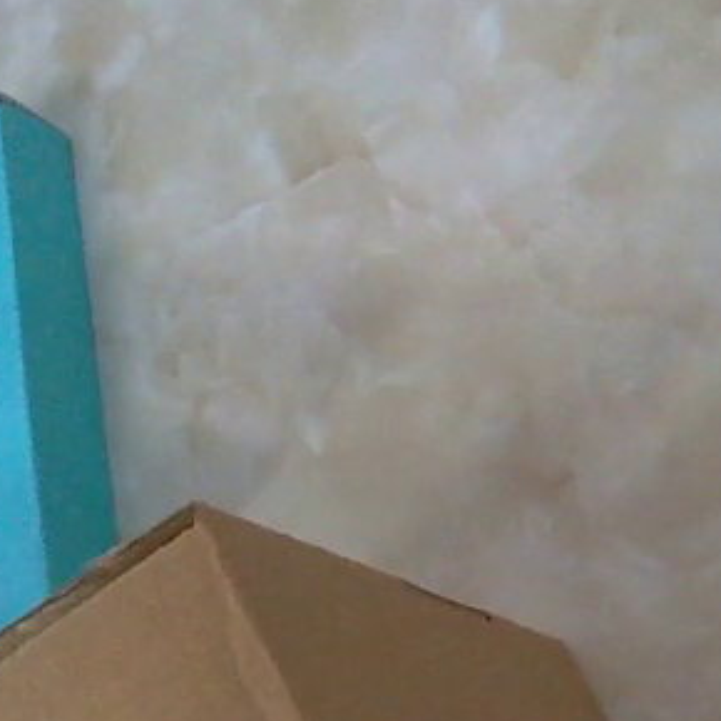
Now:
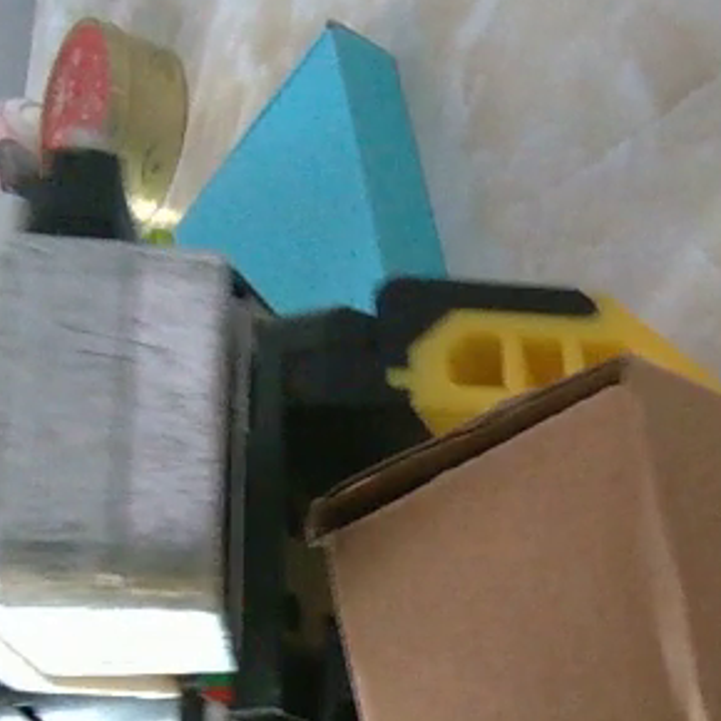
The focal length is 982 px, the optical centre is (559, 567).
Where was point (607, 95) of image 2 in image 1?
[243, 160]
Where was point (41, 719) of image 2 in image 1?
out of view
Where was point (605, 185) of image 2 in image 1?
[237, 242]
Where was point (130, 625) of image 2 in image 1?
out of view
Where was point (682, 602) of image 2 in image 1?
moved
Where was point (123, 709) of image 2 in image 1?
out of view
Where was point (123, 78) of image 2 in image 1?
out of view
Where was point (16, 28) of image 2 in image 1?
out of view
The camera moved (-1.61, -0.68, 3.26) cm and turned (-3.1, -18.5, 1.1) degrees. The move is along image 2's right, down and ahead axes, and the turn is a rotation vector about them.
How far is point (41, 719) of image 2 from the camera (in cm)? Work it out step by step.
Match in image 1: out of view, so can't triangulate
Depth ≈ 18.3 cm
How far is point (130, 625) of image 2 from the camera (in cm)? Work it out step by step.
Match in image 1: out of view, so can't triangulate
Depth ≈ 10.1 cm
